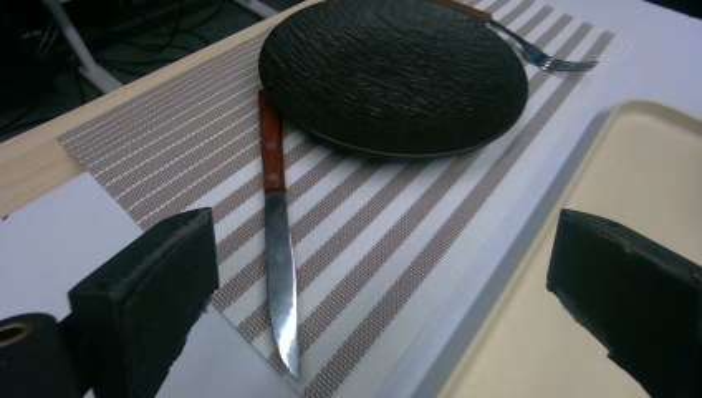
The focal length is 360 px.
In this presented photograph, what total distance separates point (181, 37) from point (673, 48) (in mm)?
1526

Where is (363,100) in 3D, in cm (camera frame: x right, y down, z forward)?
(0.9, -7.5, 27.2)

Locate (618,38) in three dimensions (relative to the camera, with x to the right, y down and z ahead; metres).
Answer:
(0.274, -0.164, 0.365)

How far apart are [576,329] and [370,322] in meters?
0.108

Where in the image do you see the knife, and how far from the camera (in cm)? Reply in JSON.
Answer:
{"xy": [277, 241], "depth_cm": 20.3}

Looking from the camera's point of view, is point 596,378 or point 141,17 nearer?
point 596,378

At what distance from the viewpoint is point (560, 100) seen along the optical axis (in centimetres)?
30.3

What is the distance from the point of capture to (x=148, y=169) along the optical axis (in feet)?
0.773

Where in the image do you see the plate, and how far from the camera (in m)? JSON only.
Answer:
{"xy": [393, 70], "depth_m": 0.298}

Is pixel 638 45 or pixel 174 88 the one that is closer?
pixel 174 88

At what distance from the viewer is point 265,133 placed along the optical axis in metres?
0.247

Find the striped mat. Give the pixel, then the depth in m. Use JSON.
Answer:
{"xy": [396, 224], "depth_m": 0.220}

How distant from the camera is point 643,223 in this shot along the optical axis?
0.229 m

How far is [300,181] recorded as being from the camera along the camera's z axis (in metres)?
0.237

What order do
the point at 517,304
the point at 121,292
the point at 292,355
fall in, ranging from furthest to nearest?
the point at 517,304 → the point at 292,355 → the point at 121,292

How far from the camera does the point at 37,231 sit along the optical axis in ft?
0.676

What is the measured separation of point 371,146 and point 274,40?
0.442 ft

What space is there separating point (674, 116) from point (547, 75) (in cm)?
10.0

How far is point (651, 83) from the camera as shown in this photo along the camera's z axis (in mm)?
322

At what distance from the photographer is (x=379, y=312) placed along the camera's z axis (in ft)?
0.618
